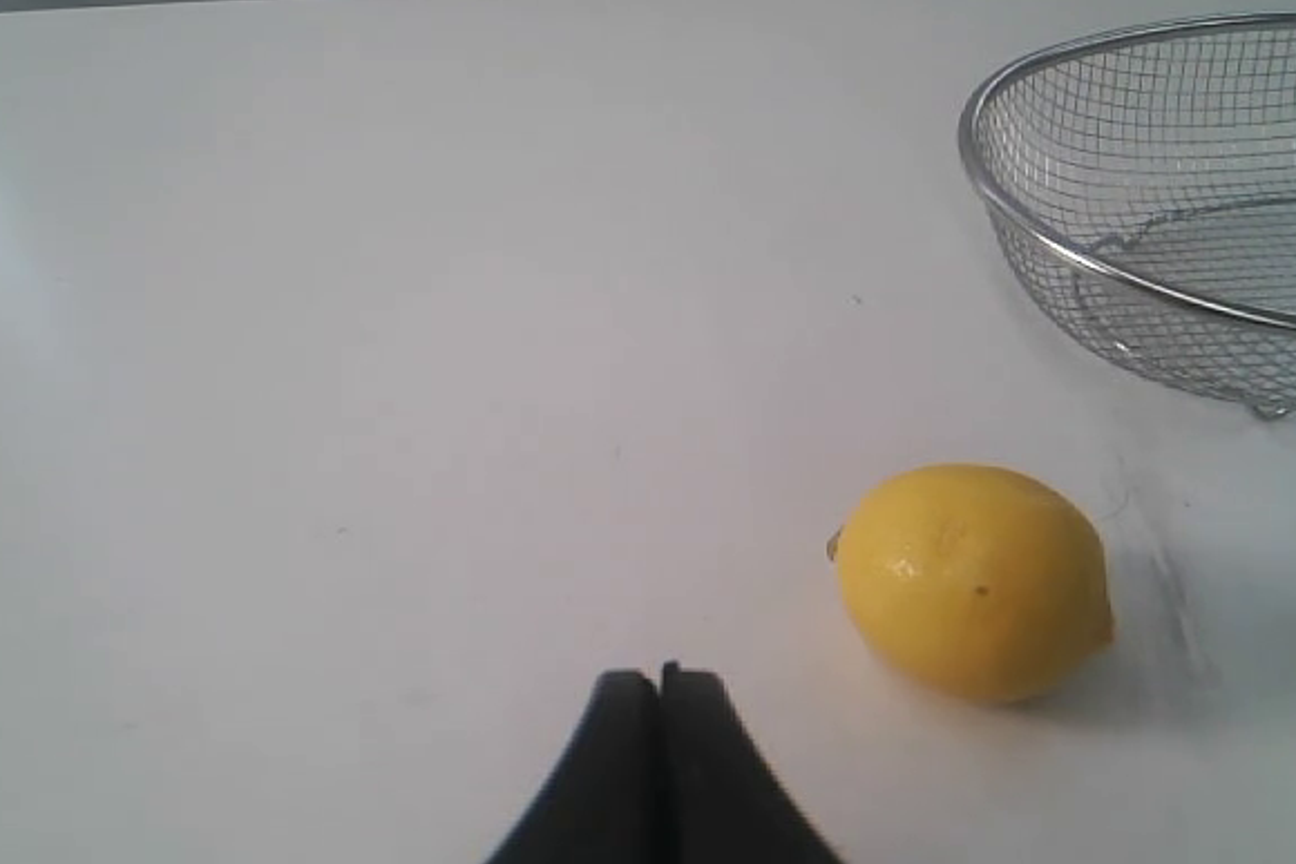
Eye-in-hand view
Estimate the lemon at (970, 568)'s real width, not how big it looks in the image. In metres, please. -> ~0.057 metres
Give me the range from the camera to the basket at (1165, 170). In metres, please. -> ~0.440 metres
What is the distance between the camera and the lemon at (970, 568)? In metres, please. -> ~0.237 metres
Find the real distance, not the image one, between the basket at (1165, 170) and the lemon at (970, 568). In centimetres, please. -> ~28.1 centimetres
